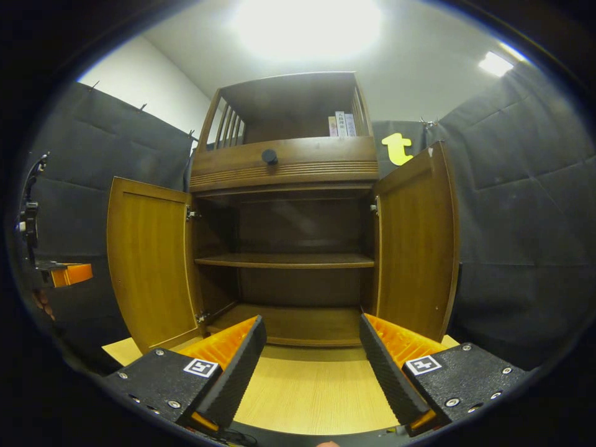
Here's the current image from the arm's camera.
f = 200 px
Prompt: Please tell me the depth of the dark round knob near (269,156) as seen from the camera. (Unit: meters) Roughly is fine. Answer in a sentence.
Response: The z-distance from the camera to the dark round knob near (269,156) is 0.47 meters.

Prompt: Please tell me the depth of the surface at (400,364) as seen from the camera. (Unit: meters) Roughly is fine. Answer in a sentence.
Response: The z-distance from the camera to the surface at (400,364) is 0.06 meters.

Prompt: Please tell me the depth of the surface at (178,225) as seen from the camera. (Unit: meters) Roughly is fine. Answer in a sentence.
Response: The z-distance from the camera to the surface at (178,225) is 0.48 meters.

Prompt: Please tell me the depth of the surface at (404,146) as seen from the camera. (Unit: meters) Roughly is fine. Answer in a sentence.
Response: The z-distance from the camera to the surface at (404,146) is 1.09 meters.

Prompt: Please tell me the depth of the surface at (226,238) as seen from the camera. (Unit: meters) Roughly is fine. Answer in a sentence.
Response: The z-distance from the camera to the surface at (226,238) is 0.73 meters.

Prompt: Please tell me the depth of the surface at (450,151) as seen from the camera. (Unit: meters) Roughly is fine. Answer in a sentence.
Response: The z-distance from the camera to the surface at (450,151) is 0.79 meters.

